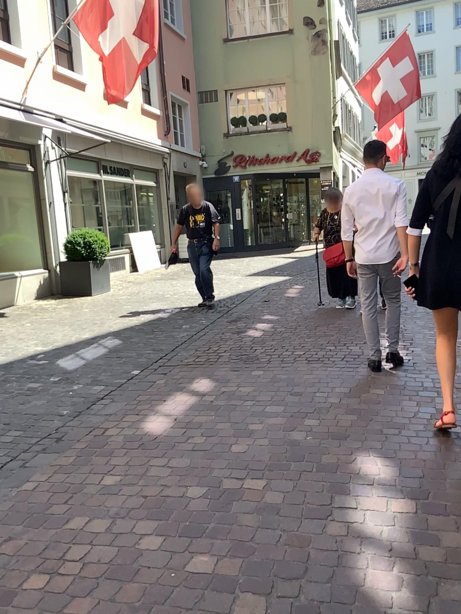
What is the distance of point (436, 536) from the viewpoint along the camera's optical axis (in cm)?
233

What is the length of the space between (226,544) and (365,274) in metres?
2.75

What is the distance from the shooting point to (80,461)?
10.7 ft

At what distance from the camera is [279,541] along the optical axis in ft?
7.68

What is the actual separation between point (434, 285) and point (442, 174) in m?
0.55

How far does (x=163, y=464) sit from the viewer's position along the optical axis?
3.13 m

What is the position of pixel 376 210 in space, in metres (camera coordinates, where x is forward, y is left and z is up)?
(4.41, -1.09, 0.72)

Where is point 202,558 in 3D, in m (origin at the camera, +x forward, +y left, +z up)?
(2.26, 0.11, -0.96)

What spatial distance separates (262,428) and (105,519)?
1.21 metres

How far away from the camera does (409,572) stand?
2.11m

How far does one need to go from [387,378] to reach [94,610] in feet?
9.58

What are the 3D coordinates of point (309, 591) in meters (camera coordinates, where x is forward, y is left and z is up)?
(2.03, -0.27, -0.97)

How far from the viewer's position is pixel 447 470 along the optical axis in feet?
9.46

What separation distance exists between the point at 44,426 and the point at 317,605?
2454mm

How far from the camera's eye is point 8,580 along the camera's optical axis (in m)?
2.22

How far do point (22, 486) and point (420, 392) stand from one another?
2.60m

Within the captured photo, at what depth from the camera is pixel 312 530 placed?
2408 mm

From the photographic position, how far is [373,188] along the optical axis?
4406 mm
